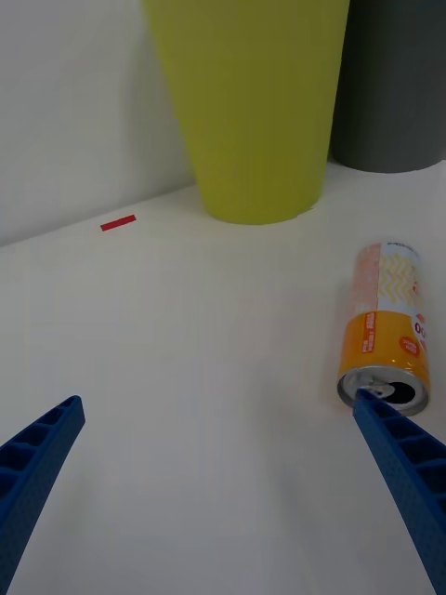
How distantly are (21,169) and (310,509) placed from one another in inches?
18.53

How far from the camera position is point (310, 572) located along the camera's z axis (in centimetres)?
17.6

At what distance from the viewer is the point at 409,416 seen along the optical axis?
0.22 metres

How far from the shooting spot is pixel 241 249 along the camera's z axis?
1.304 ft

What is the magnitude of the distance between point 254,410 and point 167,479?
2.72 inches

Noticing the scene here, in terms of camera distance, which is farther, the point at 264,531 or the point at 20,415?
the point at 20,415

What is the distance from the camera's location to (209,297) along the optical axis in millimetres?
345

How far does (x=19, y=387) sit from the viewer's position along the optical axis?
0.29 metres

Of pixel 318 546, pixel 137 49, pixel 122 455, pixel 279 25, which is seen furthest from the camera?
pixel 137 49

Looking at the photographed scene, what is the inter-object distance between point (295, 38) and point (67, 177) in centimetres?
31.7

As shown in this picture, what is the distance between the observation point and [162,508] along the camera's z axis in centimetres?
20.9

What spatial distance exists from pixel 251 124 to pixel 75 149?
238 millimetres

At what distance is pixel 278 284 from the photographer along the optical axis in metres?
0.34

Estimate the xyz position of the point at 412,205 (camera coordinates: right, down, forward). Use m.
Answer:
(0.216, -0.106, 0.412)

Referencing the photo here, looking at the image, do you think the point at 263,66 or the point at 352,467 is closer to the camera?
the point at 352,467

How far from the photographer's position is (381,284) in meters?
0.25

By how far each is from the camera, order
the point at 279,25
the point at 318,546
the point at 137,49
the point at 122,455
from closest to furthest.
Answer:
the point at 318,546 < the point at 122,455 < the point at 279,25 < the point at 137,49

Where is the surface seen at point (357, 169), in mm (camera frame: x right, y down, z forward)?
(186, -178, 498)

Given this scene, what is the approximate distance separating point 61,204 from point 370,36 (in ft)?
1.36

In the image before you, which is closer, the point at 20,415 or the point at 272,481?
the point at 272,481

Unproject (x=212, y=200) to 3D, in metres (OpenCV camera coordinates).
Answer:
(-0.011, -0.117, 0.431)

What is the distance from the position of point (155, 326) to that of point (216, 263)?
4.00 inches

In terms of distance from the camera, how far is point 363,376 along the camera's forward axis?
0.21m
